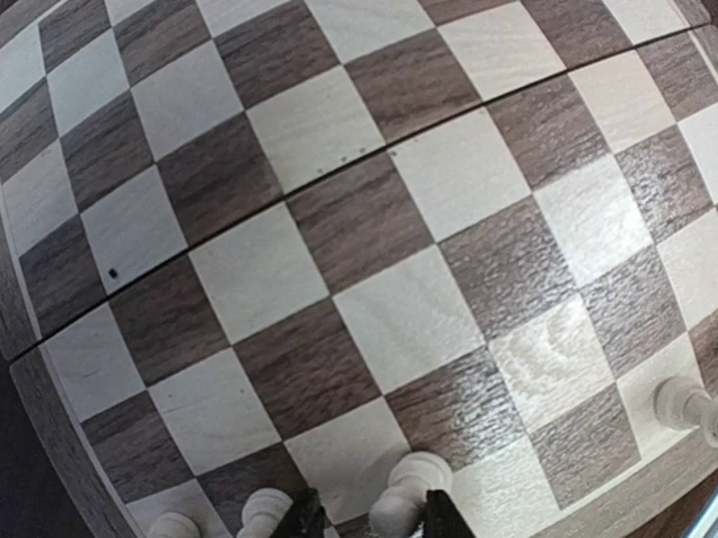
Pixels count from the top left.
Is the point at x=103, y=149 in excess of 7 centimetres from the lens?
yes

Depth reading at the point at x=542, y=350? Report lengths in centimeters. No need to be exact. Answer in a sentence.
It's roughly 11 centimetres from the lens.

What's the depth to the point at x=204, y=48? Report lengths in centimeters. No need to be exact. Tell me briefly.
Around 12 centimetres.

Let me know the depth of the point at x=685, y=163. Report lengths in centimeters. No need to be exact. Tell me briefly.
Close to 11 centimetres.

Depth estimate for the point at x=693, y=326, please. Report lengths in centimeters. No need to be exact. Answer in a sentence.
The depth is 11 centimetres.

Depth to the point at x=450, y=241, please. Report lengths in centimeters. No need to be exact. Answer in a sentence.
That's 11 centimetres.

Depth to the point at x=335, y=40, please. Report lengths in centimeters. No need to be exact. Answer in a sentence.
The depth is 12 centimetres.

